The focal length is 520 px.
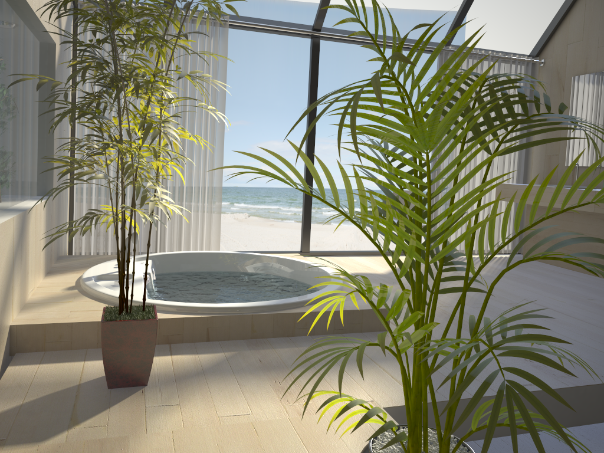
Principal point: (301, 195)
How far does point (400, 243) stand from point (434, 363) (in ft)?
1.14

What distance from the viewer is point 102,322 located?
6.24 ft

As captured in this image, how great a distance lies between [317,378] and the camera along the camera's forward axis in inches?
84.4

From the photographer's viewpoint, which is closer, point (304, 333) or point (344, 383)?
point (344, 383)

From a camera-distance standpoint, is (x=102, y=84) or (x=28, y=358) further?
(x=28, y=358)

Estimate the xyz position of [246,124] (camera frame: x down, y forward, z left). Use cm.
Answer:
(-203, 1502, 160)

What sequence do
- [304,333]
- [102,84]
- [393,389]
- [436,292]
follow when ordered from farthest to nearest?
[304,333] > [393,389] > [102,84] > [436,292]

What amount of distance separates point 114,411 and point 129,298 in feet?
2.93

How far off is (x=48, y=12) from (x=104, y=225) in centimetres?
186

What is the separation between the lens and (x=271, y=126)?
15.2m

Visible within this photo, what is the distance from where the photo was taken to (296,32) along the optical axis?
4.77 metres

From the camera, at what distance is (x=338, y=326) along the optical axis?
272cm

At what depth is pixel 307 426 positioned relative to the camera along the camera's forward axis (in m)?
1.75

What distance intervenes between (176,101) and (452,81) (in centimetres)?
382

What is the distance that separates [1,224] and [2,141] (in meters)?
0.39

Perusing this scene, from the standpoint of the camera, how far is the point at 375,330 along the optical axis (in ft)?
9.14

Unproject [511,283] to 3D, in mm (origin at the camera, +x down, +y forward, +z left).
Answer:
(707, 4184, -1675)

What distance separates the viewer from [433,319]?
1.22 meters

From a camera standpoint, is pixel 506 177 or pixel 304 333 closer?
pixel 304 333

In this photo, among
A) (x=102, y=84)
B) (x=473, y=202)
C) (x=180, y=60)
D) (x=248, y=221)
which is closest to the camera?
(x=473, y=202)

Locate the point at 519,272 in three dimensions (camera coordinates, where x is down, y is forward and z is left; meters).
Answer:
(0.69, 4.68, -1.95)

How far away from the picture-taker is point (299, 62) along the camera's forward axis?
15187 millimetres

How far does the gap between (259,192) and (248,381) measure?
13.2 metres
